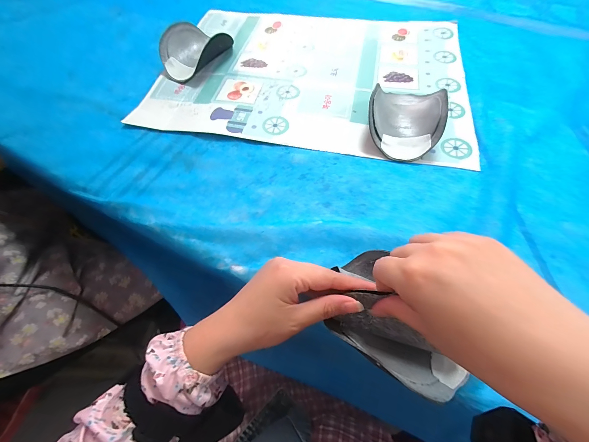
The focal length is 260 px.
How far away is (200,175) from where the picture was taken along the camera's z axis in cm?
36.7

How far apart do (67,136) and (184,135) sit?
0.188 meters

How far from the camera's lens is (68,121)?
0.425 metres

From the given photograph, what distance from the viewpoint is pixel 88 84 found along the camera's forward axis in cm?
47.7

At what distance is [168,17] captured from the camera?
60.3 cm

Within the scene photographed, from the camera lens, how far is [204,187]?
355 mm

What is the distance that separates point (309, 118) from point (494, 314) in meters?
0.353

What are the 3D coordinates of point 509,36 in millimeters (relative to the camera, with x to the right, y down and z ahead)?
(416, -356, 509)

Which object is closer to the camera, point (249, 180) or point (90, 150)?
point (249, 180)

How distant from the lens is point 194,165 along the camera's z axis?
378 mm

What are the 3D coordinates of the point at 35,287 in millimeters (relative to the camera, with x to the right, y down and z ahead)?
(-479, 123, 487)

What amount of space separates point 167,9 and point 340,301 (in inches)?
30.26

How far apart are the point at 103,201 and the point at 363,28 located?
1.883ft

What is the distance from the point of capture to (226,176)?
0.360 meters

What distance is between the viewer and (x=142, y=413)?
21.1 centimetres

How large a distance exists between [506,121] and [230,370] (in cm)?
55.3

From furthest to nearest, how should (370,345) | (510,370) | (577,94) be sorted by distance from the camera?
(577,94)
(370,345)
(510,370)

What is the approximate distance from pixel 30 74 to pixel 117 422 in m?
0.621

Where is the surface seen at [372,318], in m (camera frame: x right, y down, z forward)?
(0.069, 0.086, 0.234)

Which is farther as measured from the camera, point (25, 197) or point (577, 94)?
point (25, 197)

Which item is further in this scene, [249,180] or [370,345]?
[249,180]

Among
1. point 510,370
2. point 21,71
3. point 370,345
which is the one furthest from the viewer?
point 21,71

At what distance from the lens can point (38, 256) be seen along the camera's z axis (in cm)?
53.4
